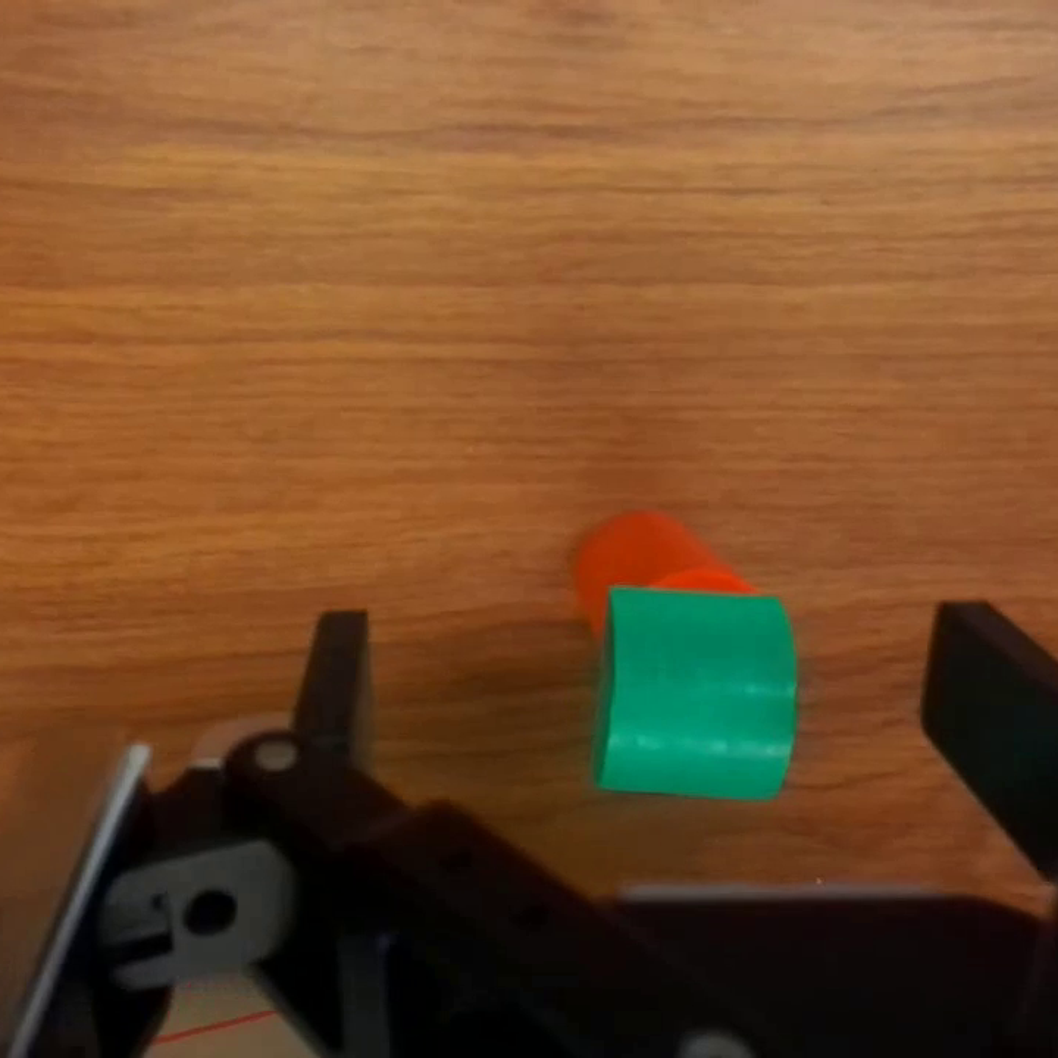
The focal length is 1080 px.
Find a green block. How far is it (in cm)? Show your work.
Location: (698, 673)
Opposite edges: (690, 795), (704, 595)
Apparent span = sqrt((704 - 690)^2 + (795 - 595)^2) = 200 px
Physical span ≈ 3.2 cm
Depth = focal length * physical span / apparent span = 1080 * 3.2 / 200 = 17.3 cm
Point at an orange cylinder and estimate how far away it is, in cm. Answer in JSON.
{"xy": [639, 553], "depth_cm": 22.0}
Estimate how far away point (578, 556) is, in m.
0.241
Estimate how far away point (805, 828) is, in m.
0.257
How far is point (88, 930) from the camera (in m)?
0.093
